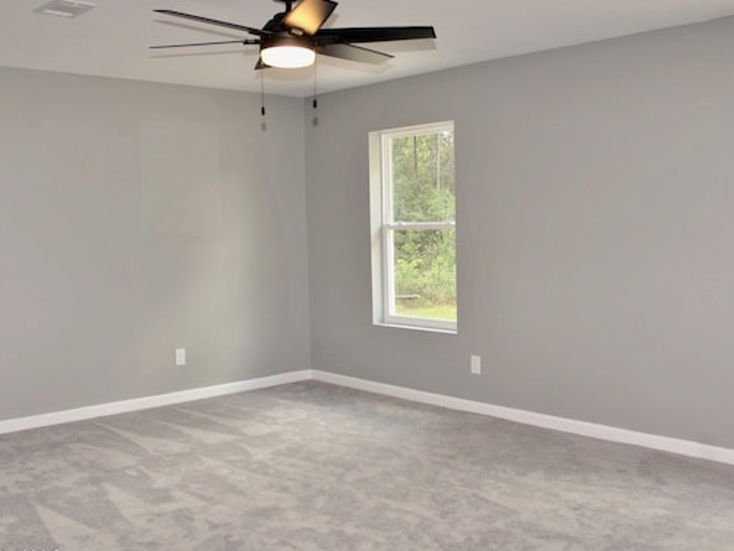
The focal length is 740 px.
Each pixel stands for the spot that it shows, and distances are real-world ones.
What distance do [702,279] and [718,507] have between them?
1.23 meters

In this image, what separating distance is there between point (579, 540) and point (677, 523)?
18.9 inches

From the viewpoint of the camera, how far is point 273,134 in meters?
6.13

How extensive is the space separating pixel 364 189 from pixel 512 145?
4.73 ft

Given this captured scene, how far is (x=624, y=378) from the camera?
14.2ft

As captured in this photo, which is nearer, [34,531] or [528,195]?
[34,531]

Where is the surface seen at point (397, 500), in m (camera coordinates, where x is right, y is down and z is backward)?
(0.15, 1.08, -3.57)

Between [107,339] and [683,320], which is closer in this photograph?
[683,320]

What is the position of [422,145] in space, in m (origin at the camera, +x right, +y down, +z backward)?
(0.42, -0.98, -5.55)

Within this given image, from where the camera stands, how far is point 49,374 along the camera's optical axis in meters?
5.11

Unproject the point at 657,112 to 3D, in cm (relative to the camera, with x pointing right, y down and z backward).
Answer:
(163, -92, -409)

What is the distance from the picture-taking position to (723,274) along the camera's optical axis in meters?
3.89

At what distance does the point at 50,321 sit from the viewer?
5.11 metres

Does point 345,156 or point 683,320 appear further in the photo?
point 345,156

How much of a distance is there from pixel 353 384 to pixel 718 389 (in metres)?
2.91

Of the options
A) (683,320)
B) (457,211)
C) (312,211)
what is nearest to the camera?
(683,320)

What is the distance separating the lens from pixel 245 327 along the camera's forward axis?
604 cm

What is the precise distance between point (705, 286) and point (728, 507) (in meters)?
1.19

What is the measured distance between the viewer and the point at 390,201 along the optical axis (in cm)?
586

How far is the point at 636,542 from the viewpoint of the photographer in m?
3.03

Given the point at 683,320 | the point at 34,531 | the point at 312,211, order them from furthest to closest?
the point at 312,211 > the point at 683,320 > the point at 34,531

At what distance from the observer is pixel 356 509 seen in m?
3.49

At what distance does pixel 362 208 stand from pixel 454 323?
1204mm
